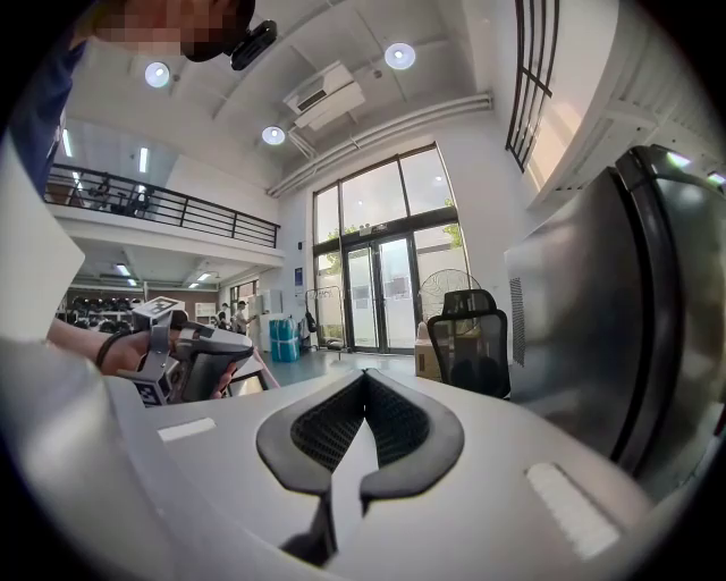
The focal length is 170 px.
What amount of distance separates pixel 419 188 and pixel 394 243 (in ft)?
4.105

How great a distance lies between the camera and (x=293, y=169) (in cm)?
429.7

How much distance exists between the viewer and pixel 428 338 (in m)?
2.465

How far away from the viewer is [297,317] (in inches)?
166.47

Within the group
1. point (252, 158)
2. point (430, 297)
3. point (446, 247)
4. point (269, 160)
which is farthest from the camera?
point (269, 160)

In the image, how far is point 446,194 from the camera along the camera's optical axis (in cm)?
286.2

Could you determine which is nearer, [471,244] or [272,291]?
[471,244]

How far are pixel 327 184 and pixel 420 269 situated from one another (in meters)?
3.432

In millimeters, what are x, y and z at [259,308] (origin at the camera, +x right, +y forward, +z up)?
(-3094, 4493, -609)

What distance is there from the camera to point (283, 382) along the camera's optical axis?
7.201 ft

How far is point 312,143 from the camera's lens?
381.8cm

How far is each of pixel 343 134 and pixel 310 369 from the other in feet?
17.448

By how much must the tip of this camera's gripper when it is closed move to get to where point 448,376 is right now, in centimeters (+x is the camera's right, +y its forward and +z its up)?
(47.6, 74.7, -45.2)

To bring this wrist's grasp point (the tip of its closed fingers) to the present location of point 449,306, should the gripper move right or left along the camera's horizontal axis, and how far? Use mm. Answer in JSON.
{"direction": "right", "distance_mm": 503}

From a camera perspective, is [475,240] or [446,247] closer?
[475,240]

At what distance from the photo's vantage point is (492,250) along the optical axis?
7.417 feet

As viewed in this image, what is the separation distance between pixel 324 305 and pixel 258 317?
2166 mm

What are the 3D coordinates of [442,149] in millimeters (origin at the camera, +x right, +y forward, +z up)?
(1497, 2630, 2680)

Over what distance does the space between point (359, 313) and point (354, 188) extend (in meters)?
3.025

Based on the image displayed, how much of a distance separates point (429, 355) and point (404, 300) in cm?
129.8

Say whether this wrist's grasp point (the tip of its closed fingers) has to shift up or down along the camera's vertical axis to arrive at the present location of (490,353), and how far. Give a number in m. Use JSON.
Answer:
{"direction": "down", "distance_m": 0.336}

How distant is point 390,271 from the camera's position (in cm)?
341.6

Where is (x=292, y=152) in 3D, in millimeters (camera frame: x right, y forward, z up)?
(-2201, 4114, 4024)

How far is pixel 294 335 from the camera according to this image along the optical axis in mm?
3411

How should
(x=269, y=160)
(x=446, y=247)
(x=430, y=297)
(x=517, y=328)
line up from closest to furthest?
(x=517, y=328)
(x=430, y=297)
(x=446, y=247)
(x=269, y=160)

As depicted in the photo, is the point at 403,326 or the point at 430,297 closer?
the point at 430,297

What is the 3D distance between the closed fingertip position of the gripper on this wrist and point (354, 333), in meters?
3.785
